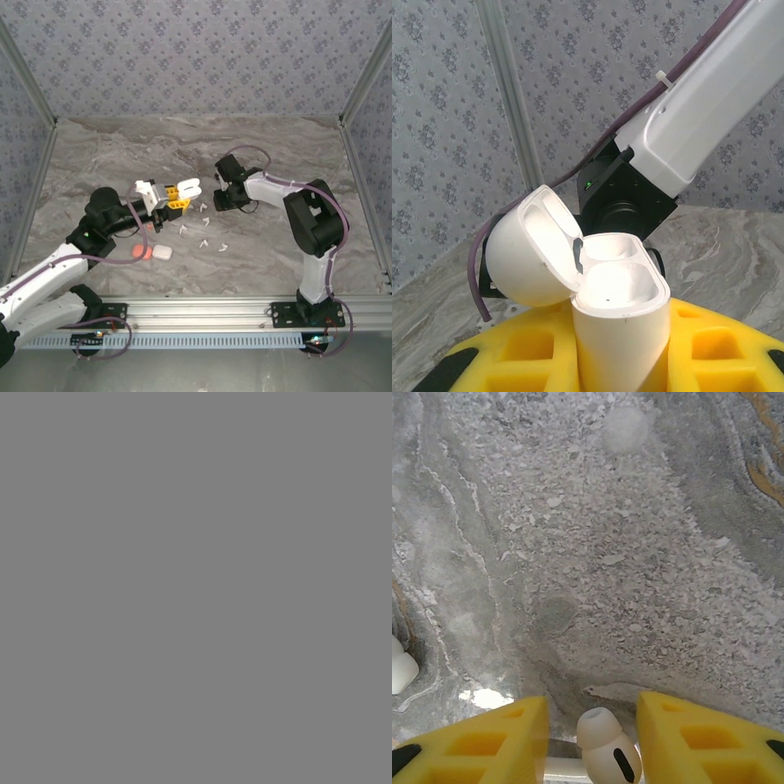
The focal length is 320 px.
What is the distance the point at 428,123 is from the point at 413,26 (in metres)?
0.179

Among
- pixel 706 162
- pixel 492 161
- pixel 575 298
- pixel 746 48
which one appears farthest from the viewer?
pixel 492 161

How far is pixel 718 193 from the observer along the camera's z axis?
734 millimetres

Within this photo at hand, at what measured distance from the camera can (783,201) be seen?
2.207ft

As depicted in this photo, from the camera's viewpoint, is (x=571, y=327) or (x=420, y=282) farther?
(x=420, y=282)

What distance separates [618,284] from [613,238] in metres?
0.025

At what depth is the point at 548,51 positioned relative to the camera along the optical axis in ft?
2.516

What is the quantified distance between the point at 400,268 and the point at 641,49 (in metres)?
0.650

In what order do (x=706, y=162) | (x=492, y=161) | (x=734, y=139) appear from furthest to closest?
(x=492, y=161) → (x=706, y=162) → (x=734, y=139)

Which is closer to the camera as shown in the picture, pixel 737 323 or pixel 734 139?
pixel 737 323

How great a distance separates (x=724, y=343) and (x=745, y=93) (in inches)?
7.77

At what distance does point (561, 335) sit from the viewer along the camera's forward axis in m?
0.068

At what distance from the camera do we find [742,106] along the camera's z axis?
0.716 feet

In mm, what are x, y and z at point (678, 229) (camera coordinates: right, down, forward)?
(184, 67, 633)

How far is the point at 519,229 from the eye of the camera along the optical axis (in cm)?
6.1

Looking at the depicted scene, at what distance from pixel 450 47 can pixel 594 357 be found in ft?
2.588

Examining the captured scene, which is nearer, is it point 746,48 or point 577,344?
point 577,344

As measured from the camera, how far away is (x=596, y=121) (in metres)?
0.796

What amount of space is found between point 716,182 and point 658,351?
28.50 inches

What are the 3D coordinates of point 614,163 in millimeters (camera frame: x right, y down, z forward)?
(20, -24, 234)

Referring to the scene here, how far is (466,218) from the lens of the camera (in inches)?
30.48

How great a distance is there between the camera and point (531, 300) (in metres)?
0.068

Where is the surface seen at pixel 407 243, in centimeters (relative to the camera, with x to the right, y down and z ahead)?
(-34.8, 9.1, 65.1)
